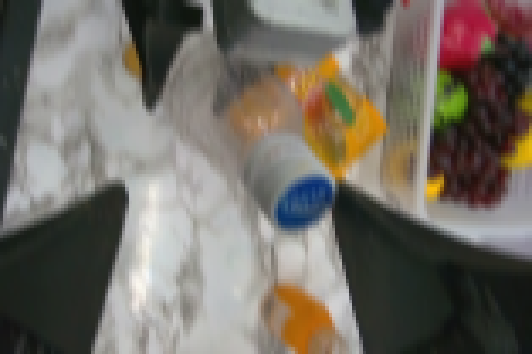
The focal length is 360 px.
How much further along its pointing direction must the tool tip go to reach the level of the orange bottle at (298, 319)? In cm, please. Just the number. 2
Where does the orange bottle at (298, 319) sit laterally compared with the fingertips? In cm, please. right 7
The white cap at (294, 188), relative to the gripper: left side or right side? right
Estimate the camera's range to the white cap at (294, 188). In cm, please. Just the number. 13
